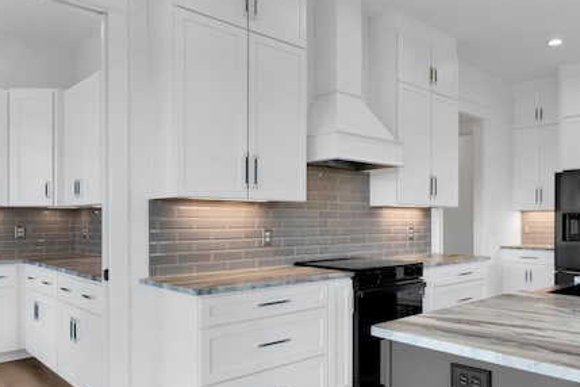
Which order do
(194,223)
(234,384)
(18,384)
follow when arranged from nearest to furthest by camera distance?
(234,384), (194,223), (18,384)

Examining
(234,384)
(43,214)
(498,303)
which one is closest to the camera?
(498,303)

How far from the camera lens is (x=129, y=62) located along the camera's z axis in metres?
2.81

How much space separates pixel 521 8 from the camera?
3780mm

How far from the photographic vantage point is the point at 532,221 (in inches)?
227

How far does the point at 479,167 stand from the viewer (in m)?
5.48

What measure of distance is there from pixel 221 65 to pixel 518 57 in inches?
139

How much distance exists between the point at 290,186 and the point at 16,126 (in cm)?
274

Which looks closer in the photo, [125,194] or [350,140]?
[125,194]

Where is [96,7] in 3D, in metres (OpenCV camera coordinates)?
(-1.03, -0.99, 2.71)

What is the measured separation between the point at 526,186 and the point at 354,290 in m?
3.62

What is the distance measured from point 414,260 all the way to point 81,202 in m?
2.77

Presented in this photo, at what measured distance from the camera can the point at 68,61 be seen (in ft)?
15.9

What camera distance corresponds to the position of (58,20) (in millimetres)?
4256

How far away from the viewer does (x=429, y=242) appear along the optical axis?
4723 mm

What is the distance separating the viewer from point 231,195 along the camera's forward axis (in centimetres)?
288

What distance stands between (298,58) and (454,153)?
199 centimetres

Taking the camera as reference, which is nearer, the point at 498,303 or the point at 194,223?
the point at 498,303

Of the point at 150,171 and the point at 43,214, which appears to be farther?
the point at 43,214

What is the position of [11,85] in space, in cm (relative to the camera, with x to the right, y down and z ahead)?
(-249, -96, 457)

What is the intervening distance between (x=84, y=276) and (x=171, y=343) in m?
0.82

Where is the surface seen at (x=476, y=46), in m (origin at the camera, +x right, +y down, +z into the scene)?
(1.85, -1.45, 4.65)

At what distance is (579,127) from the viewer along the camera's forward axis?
16.3 feet
